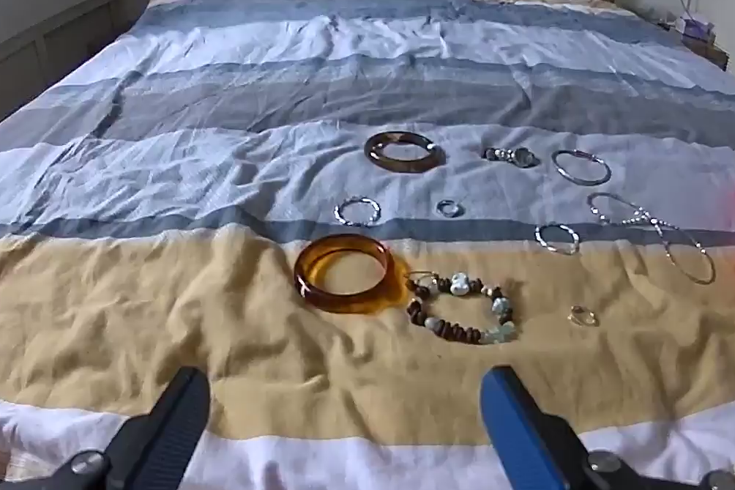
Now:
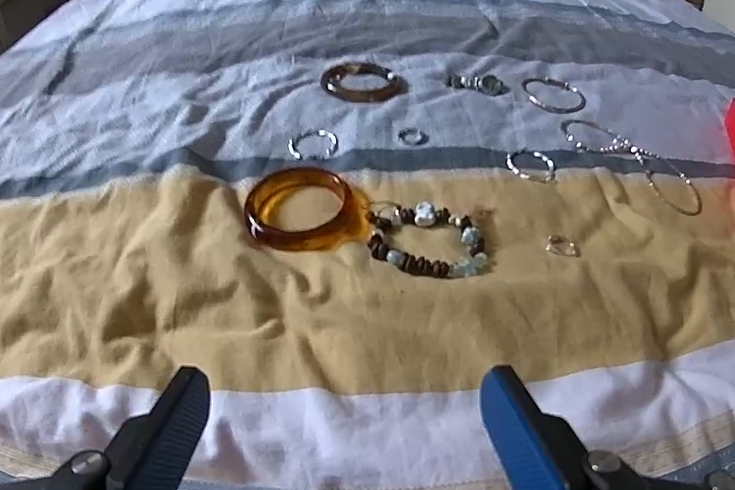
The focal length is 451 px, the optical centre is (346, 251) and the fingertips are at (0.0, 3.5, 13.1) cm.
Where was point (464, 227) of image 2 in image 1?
[495, 297]
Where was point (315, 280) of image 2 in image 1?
[359, 341]
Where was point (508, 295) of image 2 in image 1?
[533, 361]
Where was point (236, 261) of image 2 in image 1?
[286, 320]
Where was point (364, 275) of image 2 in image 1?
[404, 339]
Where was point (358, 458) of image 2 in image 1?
out of view
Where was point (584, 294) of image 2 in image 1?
[601, 362]
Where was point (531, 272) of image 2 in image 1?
[555, 341]
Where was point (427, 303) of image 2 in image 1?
[461, 366]
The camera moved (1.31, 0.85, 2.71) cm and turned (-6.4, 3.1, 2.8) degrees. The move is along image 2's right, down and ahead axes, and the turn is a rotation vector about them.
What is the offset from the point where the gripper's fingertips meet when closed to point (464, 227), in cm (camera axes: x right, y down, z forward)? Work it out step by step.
In image 1: (495, 297)
Lens distortion: too large to triangulate
Depth by eye ~ 27.6 cm
Right of the camera ~ 7.4 cm
Down from the camera ~ -1.5 cm
From the fingertips = (right, down, depth) - fingertips = (7.4, -1.5, 27.6) - (0.0, 3.5, 13.1) = (7.4, -5.0, 14.5) cm
Between the fingers? no
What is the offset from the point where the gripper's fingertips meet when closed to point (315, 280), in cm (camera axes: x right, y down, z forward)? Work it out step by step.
In image 1: (359, 341)
Lens distortion: small
Without the rotation = (359, 341) rotated by (6.4, -3.1, -2.8) degrees = (338, 289)
Disparity in x = 338 - 315 = 23 px
Pixels from centre = 338 - 346 = -8 px
Depth = (focal length * move right - pixels from centre * move ahead) / disparity = (451 * 1.31 - (-8) * 2.71) / 23 = (590.81 - (-21.68)) / 23 = 612.49 / 23 = 26.6 cm
Right of the camera = (x - centre x) * depth / focal length = (315 - 346) * 26.6 / 451 = -1.8 cm
Down from the camera = (y - centre y) * depth / focal length = (280 - 251) * 26.6 / 451 = 1.7 cm
From the fingertips = (right, down, depth) - fingertips = (-1.8, 1.7, 26.6) - (0.0, 3.5, 13.1) = (-1.8, -1.8, 13.5) cm
Between the fingers? no
